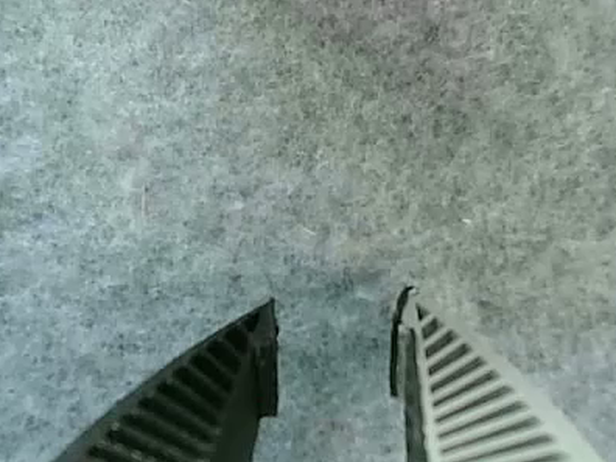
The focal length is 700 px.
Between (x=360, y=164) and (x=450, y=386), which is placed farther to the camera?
(x=360, y=164)

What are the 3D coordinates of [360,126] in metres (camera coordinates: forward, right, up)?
(0.133, 0.010, 0.020)

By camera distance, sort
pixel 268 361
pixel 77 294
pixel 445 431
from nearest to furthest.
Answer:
pixel 445 431, pixel 268 361, pixel 77 294

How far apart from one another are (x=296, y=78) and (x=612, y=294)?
0.071 metres

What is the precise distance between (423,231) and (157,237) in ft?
0.168

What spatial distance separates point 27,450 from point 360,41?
10.2 cm

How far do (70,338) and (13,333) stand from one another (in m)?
0.012

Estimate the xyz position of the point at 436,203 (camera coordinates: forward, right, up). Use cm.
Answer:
(13.1, 2.4, 0.5)

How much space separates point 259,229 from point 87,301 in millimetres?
37

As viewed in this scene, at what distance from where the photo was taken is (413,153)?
132mm

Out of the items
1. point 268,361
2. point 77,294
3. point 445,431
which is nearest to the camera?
point 445,431

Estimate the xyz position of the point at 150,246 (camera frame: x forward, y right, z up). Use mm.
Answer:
(137, -31, -3)

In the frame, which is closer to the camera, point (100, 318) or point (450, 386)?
point (450, 386)

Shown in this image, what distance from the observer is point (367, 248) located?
0.433 ft

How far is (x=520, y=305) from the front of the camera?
0.419ft

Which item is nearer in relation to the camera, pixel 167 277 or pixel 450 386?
pixel 450 386

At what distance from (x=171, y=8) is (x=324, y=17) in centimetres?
3.1

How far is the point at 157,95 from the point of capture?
139 mm

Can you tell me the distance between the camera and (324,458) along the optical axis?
13.1cm

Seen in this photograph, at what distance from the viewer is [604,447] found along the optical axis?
0.409 ft

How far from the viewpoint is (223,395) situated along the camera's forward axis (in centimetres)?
10.6

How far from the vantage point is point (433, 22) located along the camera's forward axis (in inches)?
5.21

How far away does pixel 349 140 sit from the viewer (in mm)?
133
